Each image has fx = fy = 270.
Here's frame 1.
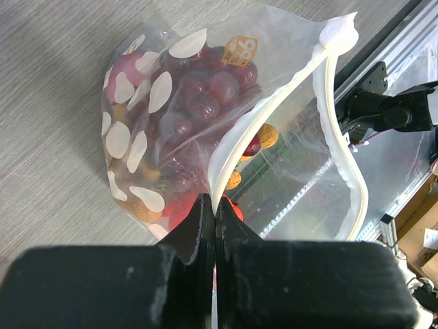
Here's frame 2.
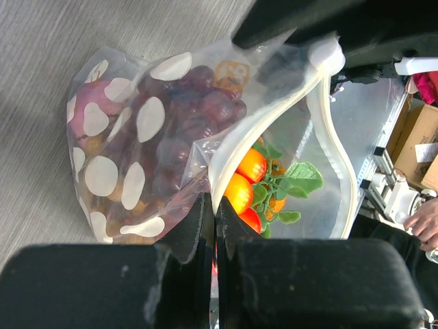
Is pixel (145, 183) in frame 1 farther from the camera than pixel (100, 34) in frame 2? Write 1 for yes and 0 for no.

0

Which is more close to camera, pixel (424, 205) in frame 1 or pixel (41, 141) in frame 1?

pixel (41, 141) in frame 1

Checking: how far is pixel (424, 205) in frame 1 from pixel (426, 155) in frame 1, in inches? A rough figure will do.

22 inches

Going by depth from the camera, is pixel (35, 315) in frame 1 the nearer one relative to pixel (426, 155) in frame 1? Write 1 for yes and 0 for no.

1

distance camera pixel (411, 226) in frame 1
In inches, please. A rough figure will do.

46 inches

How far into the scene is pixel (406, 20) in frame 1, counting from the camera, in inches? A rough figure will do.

21 inches

